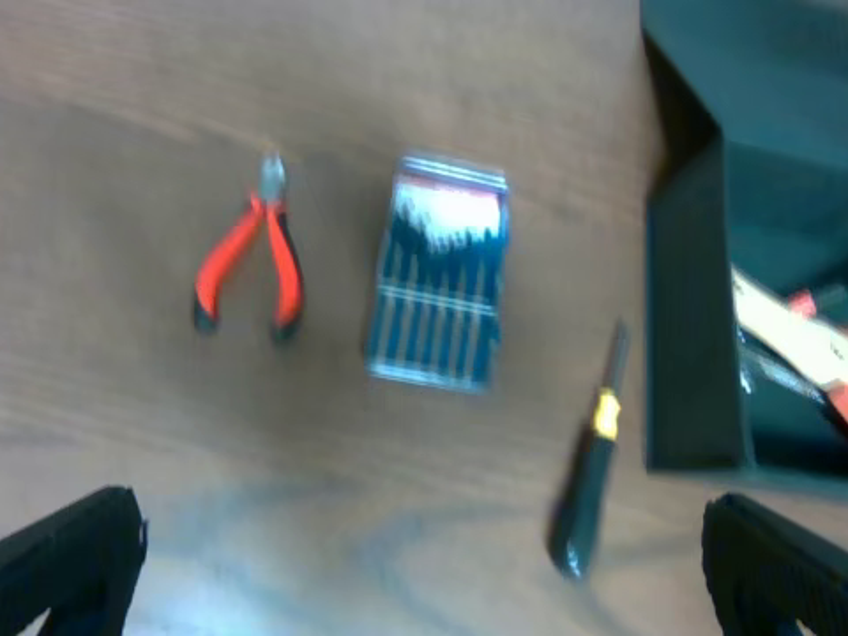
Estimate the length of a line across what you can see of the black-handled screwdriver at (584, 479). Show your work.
Real size ~ 14.4 cm
Opposite edges: (566, 574), (614, 330)
Apparent size = sqrt((614 - 566)**2 + (574 - 330)**2) = 249 px
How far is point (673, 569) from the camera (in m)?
0.315
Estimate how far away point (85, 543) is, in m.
0.080
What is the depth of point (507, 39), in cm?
40.7
